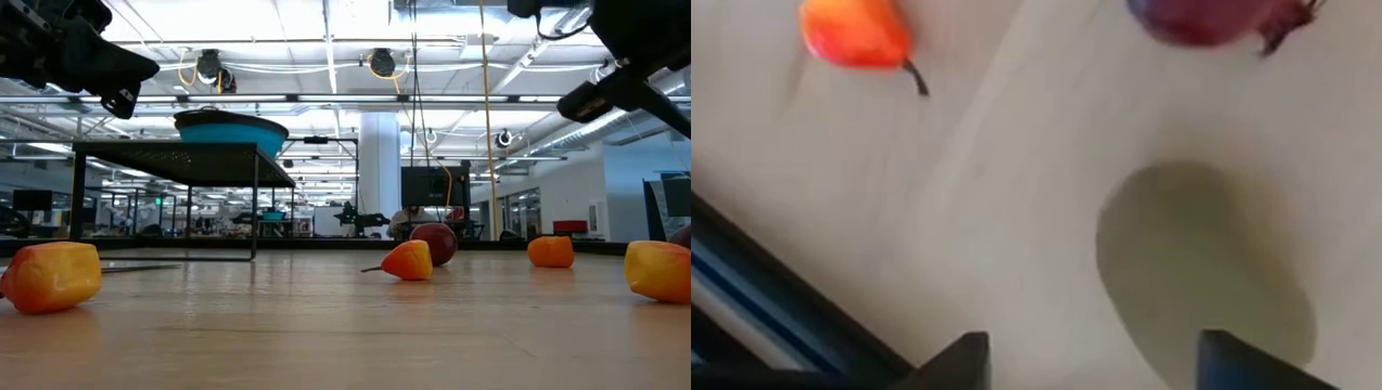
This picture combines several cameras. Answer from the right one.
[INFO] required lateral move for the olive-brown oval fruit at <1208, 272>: right
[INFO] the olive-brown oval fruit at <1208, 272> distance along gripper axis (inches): 3.9
